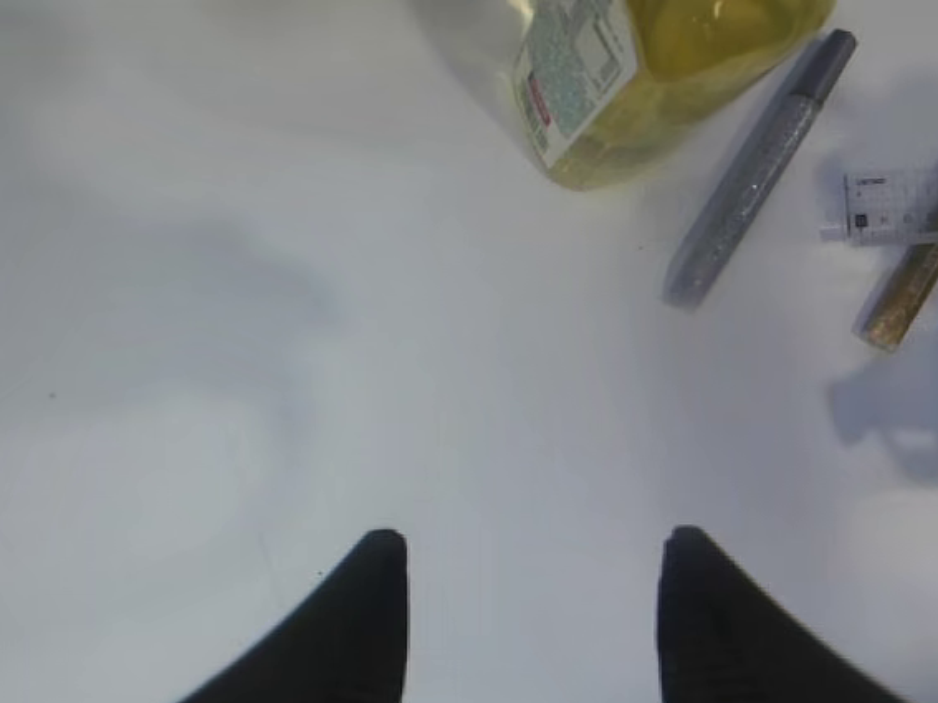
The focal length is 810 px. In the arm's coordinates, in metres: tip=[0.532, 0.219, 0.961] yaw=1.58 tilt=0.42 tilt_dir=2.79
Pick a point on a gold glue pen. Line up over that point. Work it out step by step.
Gold glue pen: at (917, 280)
Where the gripper would land: (451, 462)
Error right in the image ≈ 0.192 m
Error up in the image ≈ 0.074 m
Image right, in the arm's axes = (cos(yaw), sin(yaw)) = (cos(1.58), sin(1.58)) = (-0.009, 1.000)
Image up, in the arm's axes = (-sin(yaw), cos(yaw)) = (-1.000, -0.009)
Move = error right * image right + error up * image up = 0.192 * (-0.009, 1.000) + 0.074 * (-1.000, -0.009) = (-0.076, 0.191) m
Target = tip + move = (0.532, 0.219) + (-0.076, 0.191) = (0.456, 0.410) m
Distance to move = sqrt((-0.076)^2 + 0.191^2) = 0.206 m
Already lined up (within 0.02 m)? 0.206 >= 0.02, so no
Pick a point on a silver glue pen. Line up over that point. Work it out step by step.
Silver glue pen: at (761, 167)
Where the gripper would land: (451, 462)
Error right in the image ≈ 0.123 m
Error up in the image ≈ 0.117 m
Image right, in the arm's axes = (cos(yaw), sin(yaw)) = (cos(1.58), sin(1.58)) = (-0.009, 1.000)
Image up, in the arm's axes = (-sin(yaw), cos(yaw)) = (-1.000, -0.009)
Move = error right * image right + error up * image up = 0.123 * (-0.009, 1.000) + 0.117 * (-1.000, -0.009) = (-0.118, 0.122) m
Target = tip + move = (0.532, 0.219) + (-0.118, 0.122) = (0.414, 0.341) m
Distance to move = sqrt((-0.118)^2 + 0.122^2) = 0.170 m
Already lined up (within 0.02 m)? 0.170 >= 0.02, so no
